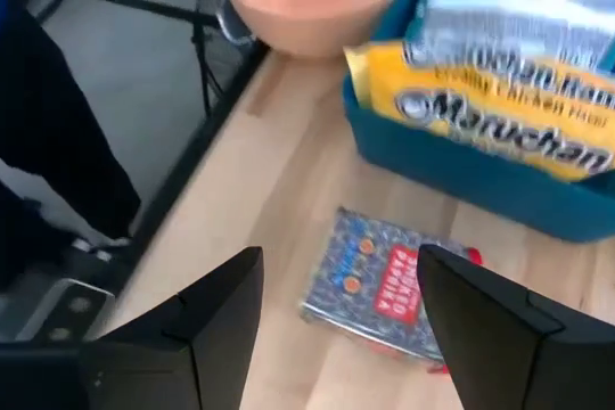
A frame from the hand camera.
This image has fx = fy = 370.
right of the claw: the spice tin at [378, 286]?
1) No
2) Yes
2
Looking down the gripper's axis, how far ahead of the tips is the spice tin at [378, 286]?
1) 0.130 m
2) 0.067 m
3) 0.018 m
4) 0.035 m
2
